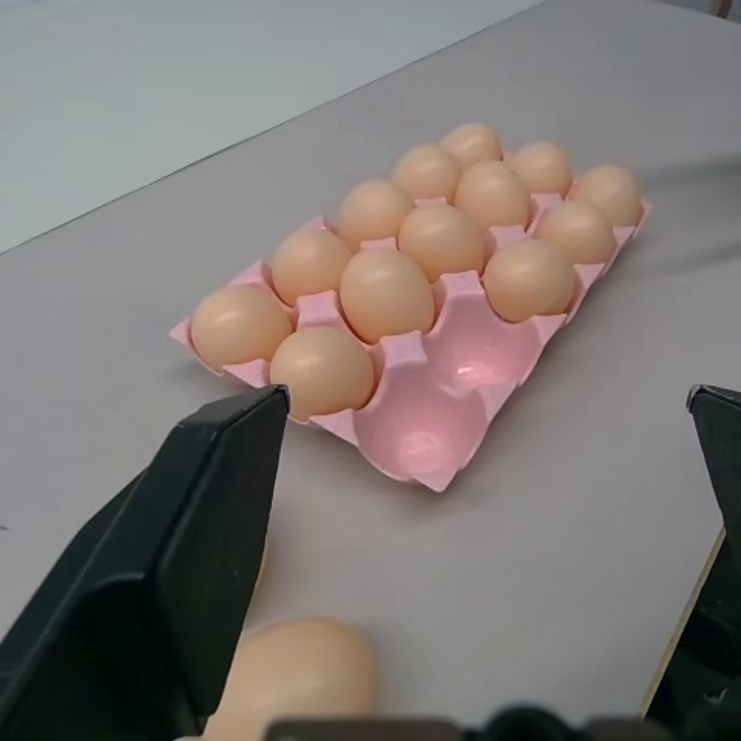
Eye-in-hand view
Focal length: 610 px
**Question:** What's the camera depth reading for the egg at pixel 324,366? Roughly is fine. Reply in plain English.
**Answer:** Looks like 9 inches.

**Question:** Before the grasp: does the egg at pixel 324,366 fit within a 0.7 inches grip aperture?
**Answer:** no

